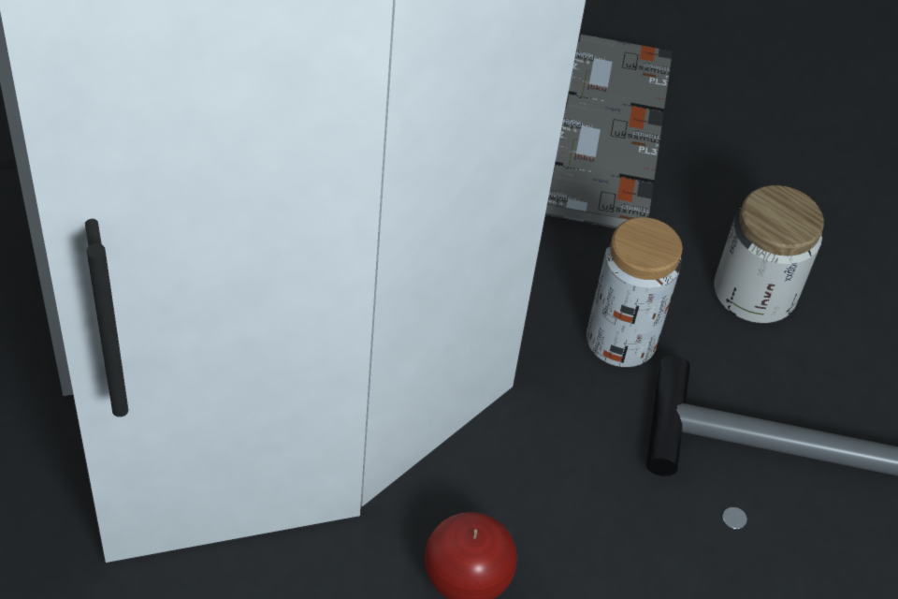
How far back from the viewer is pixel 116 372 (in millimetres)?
1021

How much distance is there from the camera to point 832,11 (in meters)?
1.752

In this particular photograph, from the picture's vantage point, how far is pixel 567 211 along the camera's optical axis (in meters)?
1.531

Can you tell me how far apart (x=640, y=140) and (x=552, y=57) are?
0.525 meters

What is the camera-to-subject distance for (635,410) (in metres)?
1.406

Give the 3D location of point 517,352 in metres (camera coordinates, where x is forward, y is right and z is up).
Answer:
(1.368, 0.059, -0.045)

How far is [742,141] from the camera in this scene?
1.619 meters

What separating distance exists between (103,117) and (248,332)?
0.234 metres

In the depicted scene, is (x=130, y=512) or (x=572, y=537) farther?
(x=572, y=537)

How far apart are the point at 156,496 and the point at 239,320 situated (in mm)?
215

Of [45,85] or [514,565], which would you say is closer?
[45,85]

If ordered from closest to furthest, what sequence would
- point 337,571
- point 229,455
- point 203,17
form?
point 203,17, point 229,455, point 337,571

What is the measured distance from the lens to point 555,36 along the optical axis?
3.472 feet

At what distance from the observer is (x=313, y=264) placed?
3.417ft

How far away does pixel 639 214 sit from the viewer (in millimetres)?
1526

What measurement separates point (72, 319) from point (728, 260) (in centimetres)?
65.1

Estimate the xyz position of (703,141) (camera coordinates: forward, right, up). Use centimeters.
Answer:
(161.5, 25.7, 15.9)
